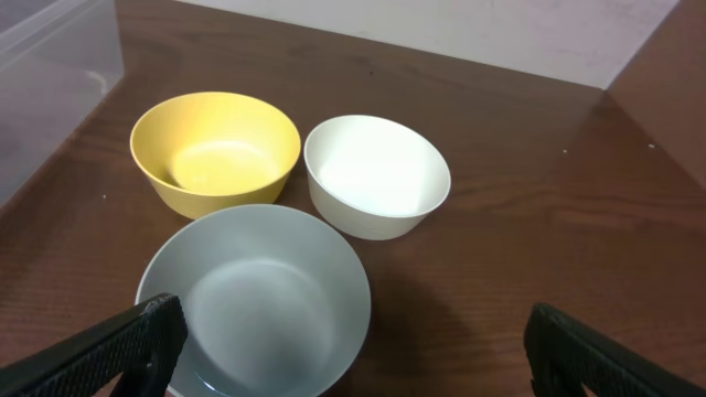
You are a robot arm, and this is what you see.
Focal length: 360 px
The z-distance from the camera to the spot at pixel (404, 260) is 28 cm.
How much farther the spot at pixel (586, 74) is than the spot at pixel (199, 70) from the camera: 20 cm.
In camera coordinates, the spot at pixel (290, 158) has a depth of 29 cm.
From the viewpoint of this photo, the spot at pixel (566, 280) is 30 cm away.
